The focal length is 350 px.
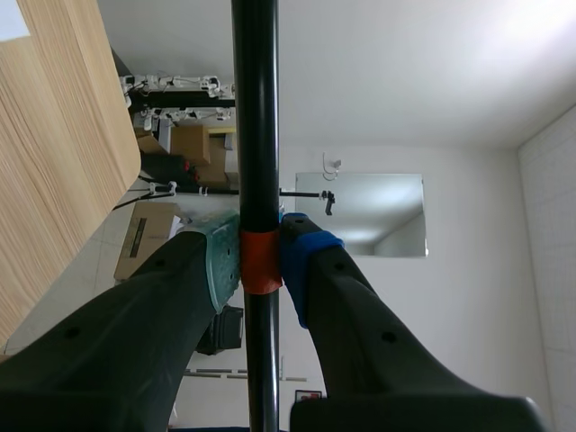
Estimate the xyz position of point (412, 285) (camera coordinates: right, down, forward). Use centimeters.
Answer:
(82.2, 49.6, 243.1)

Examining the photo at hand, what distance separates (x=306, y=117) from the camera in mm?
2315

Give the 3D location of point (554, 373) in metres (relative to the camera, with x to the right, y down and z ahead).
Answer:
(1.602, 0.976, 2.132)

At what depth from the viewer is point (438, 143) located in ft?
8.301

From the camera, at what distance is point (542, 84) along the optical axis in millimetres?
1803

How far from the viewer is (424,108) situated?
6.927 ft

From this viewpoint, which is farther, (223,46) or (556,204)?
(556,204)

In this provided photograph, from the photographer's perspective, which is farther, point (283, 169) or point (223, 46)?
point (283, 169)

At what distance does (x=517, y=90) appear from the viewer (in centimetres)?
187.5

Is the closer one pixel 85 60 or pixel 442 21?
pixel 85 60

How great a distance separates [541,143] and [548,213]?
0.464 meters

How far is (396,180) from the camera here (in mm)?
2599

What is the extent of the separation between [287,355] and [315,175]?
4.232 ft

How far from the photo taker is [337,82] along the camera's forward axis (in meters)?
1.922

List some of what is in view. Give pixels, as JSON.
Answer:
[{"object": "black rod", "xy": [254, 108]}]

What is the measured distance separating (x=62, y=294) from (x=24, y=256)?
1.411 meters

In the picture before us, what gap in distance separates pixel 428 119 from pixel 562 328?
149.3cm

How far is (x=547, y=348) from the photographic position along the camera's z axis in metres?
2.196
